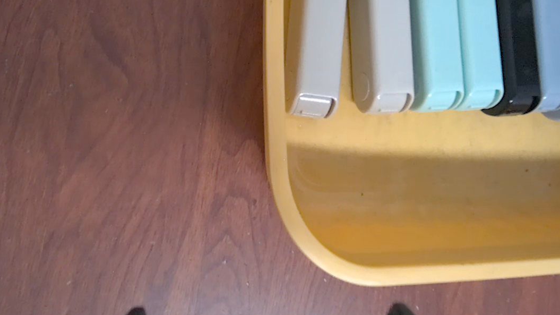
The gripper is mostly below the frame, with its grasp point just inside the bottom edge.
Is the gripper going to be short of the yellow box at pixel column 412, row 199 even after moving 300 mm in the direction it points?

no

Right or left: which way to slide the gripper toward the yellow box?

right

